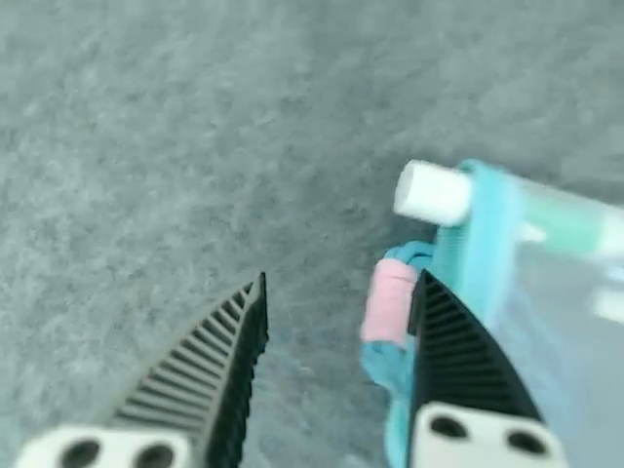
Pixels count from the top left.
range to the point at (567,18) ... 18.1 cm
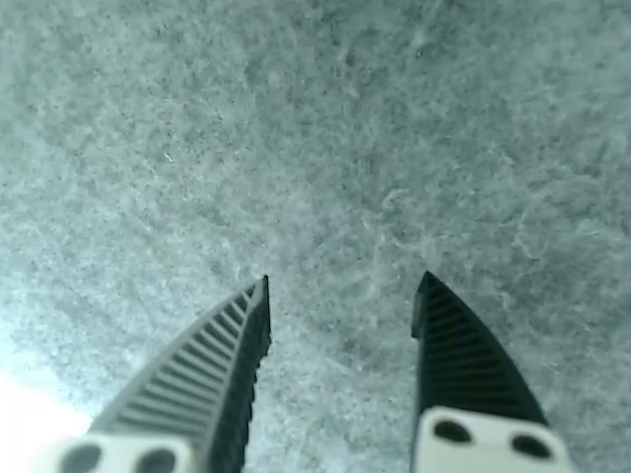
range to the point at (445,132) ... 15.9 cm
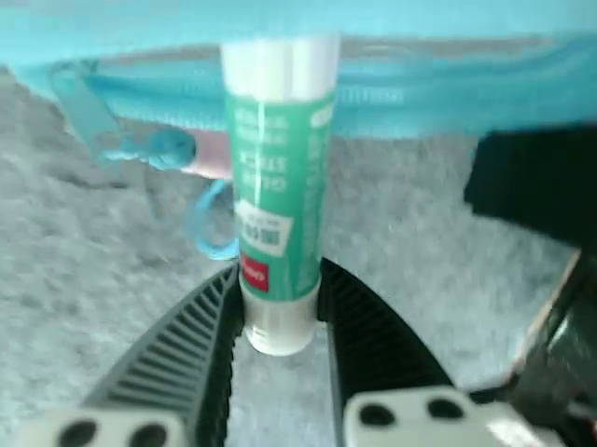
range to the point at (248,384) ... 25.8 cm
